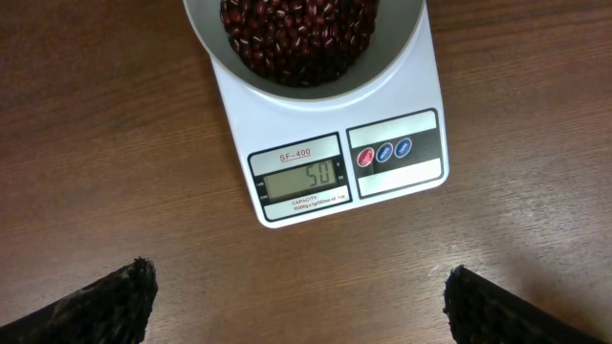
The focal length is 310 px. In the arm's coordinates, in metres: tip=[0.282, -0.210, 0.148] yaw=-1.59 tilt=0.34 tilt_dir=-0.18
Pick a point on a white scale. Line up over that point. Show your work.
White scale: at (338, 156)
Going straight down, the gripper lands at: (295, 195)
Offset right in the picture: about 0.031 m
Offset up in the picture: about 0.030 m
Picture right, in the arm's axes = (cos(yaw), sin(yaw)) = (cos(-1.59), sin(-1.59)) = (-0.019, -1.000)
Picture up, in the arm's axes = (-sin(yaw), cos(yaw)) = (1.000, -0.019)
Move = offset right * picture right + offset up * picture up = 0.031 * (-0.019, -1.000) + 0.030 * (1.000, -0.019) = (0.029, -0.032) m
New position = tip + move = (0.282, -0.210) + (0.029, -0.032) = (0.311, -0.242) m
Distance to move = sqrt(0.029^2 + (-0.032)^2) = 0.043 m
Lined up before the move (within 0.02 m)? 0.043 >= 0.02, so no
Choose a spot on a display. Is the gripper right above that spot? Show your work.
Display: at (313, 176)
Going straight down, the gripper lands at: (295, 195)
Offset right in the picture: about 0.013 m
Offset up in the picture: about 0.014 m
Picture right, in the arm's axes = (cos(yaw), sin(yaw)) = (cos(-1.59), sin(-1.59)) = (-0.019, -1.000)
Picture up, in the arm's axes = (-sin(yaw), cos(yaw)) = (1.000, -0.019)
Move = offset right * picture right + offset up * picture up = 0.013 * (-0.019, -1.000) + 0.014 * (1.000, -0.019) = (0.014, -0.013) m
New position = tip + move = (0.282, -0.210) + (0.014, -0.013) = (0.296, -0.223) m
Distance to move = sqrt(0.014^2 + (-0.013)^2) = 0.019 m
Lined up (within 0.02 m)? 0.019 < 0.02, so yes
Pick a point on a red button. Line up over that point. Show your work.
Red button: at (366, 156)
Going straight down, the gripper lands at: (295, 195)
Offset right in the picture: about 0.052 m
Offset up in the picture: about 0.029 m
Picture right, in the arm's axes = (cos(yaw), sin(yaw)) = (cos(-1.59), sin(-1.59)) = (-0.019, -1.000)
Picture up, in the arm's axes = (-sin(yaw), cos(yaw)) = (1.000, -0.019)
Move = offset right * picture right + offset up * picture up = 0.052 * (-0.019, -1.000) + 0.029 * (1.000, -0.019) = (0.028, -0.053) m
New position = tip + move = (0.282, -0.210) + (0.028, -0.053) = (0.310, -0.263) m
Distance to move = sqrt(0.028^2 + (-0.053)^2) = 0.060 m
Lined up before the move (within 0.02 m)? 0.060 >= 0.02, so no
